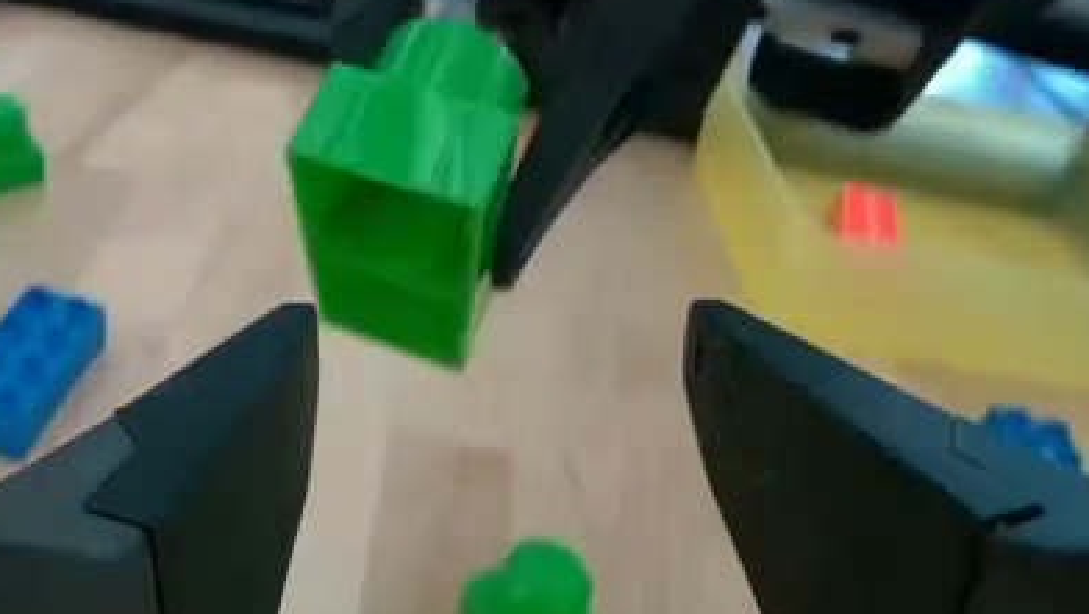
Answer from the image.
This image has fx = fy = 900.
gripper opening for the green block near (x=404, y=140): 33 mm
length estimate for the green block near (x=404, y=140): 59 mm
front-most of the blue block near (x=4, y=390), the green block near (x=404, y=140): the green block
depth at the orange block near (x=868, y=215): 503 mm
